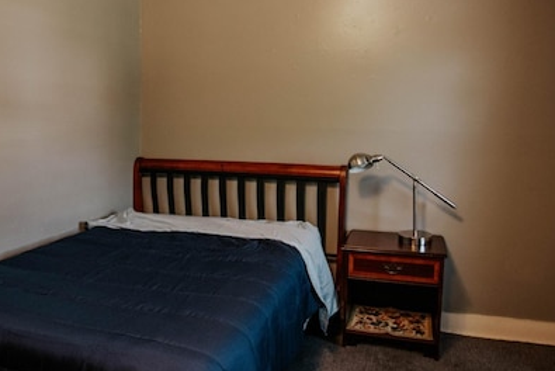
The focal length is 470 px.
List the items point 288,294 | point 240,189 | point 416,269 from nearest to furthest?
point 288,294, point 416,269, point 240,189

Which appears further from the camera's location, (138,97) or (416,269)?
(138,97)

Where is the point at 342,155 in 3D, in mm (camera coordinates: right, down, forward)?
(382, -184, 2942)

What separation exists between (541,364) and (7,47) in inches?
121

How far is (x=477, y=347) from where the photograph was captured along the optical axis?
2.75 meters

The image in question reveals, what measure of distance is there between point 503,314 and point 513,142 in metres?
0.98

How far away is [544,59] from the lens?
2.66 m

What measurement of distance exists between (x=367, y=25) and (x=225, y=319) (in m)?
1.97

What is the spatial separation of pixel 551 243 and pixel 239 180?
178 cm

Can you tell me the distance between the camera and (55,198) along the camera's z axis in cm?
247

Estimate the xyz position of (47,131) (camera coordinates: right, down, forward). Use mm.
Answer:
(-1229, -288, 2383)

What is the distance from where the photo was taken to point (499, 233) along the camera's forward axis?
2827mm

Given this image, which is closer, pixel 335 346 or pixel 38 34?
pixel 38 34

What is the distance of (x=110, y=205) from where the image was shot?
296cm

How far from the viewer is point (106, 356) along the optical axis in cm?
131

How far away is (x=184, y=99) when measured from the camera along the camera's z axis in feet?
10.3

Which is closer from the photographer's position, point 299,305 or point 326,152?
point 299,305

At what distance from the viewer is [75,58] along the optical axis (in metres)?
2.56

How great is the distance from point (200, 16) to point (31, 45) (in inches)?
45.2

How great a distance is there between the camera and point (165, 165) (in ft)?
10.2

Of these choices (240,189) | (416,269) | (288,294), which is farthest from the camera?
(240,189)

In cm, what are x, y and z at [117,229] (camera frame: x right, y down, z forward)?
(-92, 26, 262)

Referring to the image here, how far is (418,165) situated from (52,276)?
6.75 ft
